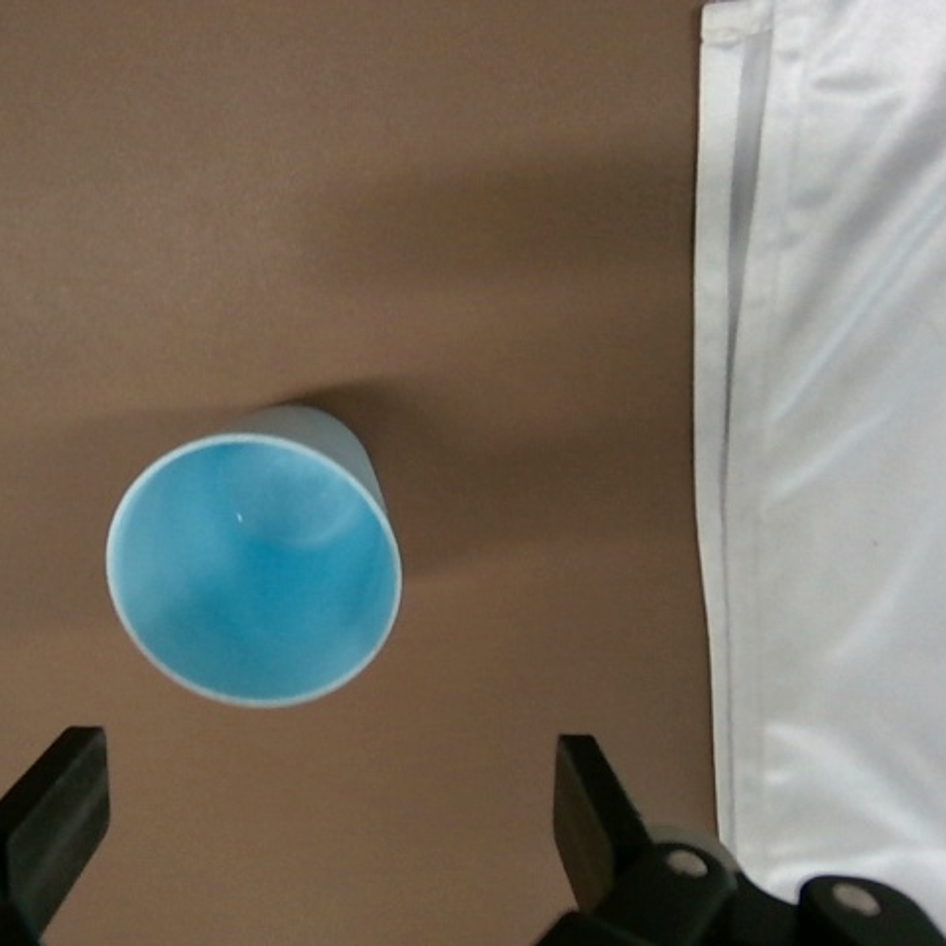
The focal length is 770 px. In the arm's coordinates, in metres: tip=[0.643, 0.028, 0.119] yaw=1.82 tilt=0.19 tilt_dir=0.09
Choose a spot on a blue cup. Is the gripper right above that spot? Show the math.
Blue cup: pixel (253, 560)
Where the gripper would land: (348, 655)
Error right in the picture ~ -0.038 m
Error up in the picture ~ 0.004 m
Picture right, in the arm's axes = (cos(yaw), sin(yaw)) = (cos(1.82), sin(1.82)) = (-0.247, 0.969)
Picture up, in the arm's axes = (-sin(yaw), cos(yaw)) = (-0.969, -0.247)
Move = error right * picture right + error up * picture up = -0.038 * (-0.247, 0.969) + 0.004 * (-0.969, -0.247) = (0.006, -0.038) m
Target = tip + move = (0.643, 0.028) + (0.006, -0.038) = (0.649, -0.010) m
Distance to move = sqrt(0.006**2 + (-0.038)**2) = 0.038 m
Lined up (within 0.02 m)? 0.038 >= 0.02, so no
